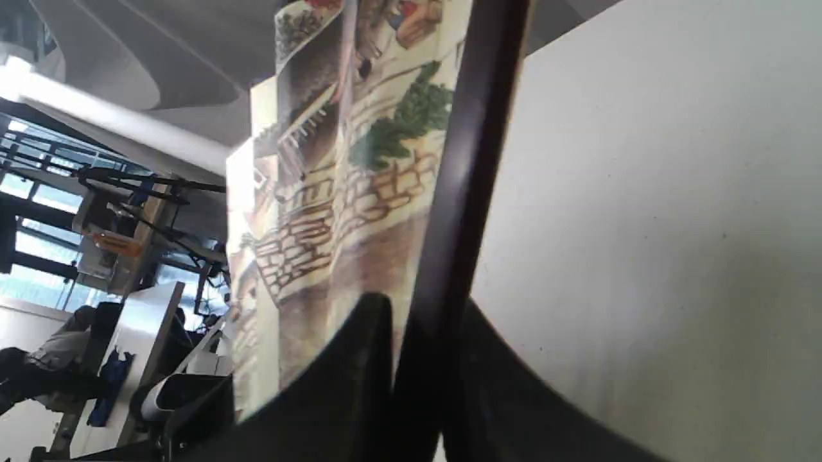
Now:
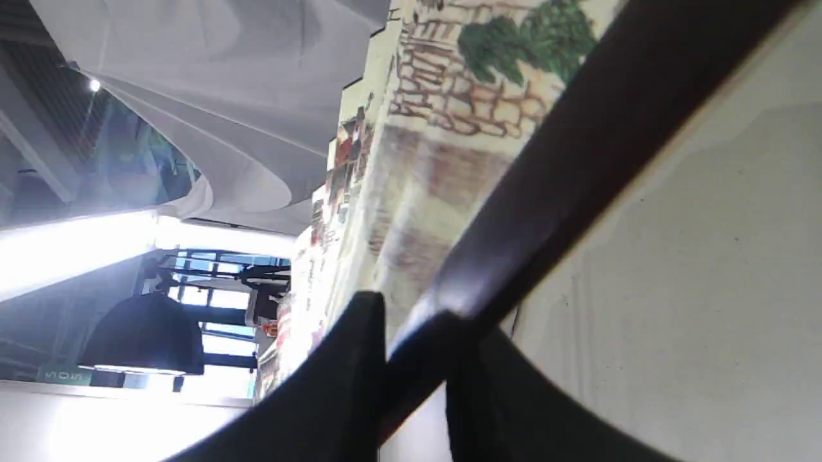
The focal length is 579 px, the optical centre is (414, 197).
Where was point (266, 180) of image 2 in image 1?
[133, 72]
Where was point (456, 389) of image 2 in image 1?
on the gripper
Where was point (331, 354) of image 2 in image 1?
on the gripper
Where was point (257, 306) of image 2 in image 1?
[90, 211]
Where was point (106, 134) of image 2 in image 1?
out of view
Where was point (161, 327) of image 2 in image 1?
out of view
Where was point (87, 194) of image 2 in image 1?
out of view
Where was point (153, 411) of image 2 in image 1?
out of view
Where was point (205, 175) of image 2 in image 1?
[61, 48]
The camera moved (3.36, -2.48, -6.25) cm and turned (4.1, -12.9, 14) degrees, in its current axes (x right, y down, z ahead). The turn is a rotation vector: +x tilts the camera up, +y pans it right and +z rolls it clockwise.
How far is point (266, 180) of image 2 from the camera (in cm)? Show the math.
Same point in image 1: (133, 72)
Lens distortion: small
Without the rotation = (133, 72) rotated by (-4.1, 12.9, -14) degrees = (266, 173)
Shift in y = 173 - 180 = -7 px, too small to triangulate
Depth by eye: about 245.3 cm
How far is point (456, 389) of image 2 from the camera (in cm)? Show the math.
Same point in image 1: it moves with the camera, so can't triangulate
Depth by eye: about 10.0 cm
